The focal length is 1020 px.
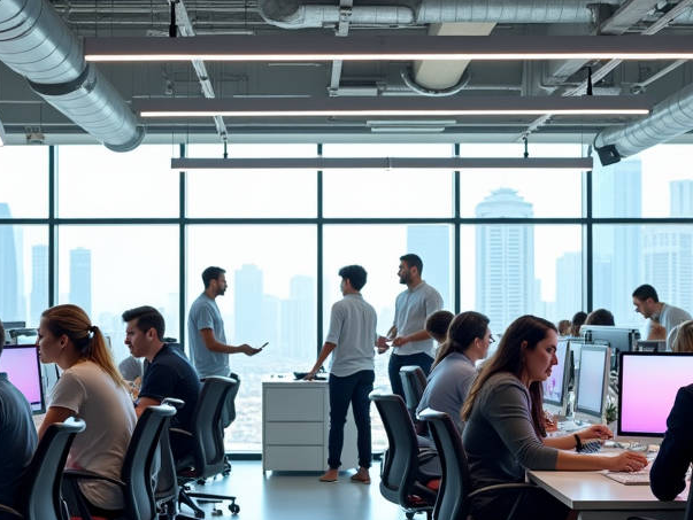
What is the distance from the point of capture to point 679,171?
36.9 feet

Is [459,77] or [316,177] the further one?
[316,177]

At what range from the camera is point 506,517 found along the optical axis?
3967 mm

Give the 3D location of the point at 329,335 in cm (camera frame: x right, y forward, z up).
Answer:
(-14, 834, -62)

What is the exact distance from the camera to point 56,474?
3.51 meters

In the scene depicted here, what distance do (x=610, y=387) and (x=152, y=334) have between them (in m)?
2.56

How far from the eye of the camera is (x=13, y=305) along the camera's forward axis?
10.7 meters

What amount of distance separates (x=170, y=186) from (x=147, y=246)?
67 centimetres

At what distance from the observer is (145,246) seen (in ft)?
34.7

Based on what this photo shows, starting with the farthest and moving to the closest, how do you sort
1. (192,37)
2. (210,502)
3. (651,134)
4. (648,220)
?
(648,220) > (651,134) > (210,502) > (192,37)

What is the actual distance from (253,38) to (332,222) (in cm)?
540

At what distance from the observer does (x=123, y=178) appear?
10620mm

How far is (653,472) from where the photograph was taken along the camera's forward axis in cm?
334

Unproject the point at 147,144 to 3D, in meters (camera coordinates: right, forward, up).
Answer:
(-2.07, 10.59, 1.21)

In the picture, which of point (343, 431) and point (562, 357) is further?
point (343, 431)

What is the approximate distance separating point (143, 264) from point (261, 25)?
3189 millimetres

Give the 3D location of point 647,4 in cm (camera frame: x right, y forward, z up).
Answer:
(175, 615, 149)

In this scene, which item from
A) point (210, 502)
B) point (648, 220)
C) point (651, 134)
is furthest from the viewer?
point (648, 220)

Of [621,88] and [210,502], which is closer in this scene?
[210,502]

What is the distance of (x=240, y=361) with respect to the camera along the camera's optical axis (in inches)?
425

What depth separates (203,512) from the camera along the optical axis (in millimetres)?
6923

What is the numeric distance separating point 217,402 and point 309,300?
4.74 meters

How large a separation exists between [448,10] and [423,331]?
8.97 feet
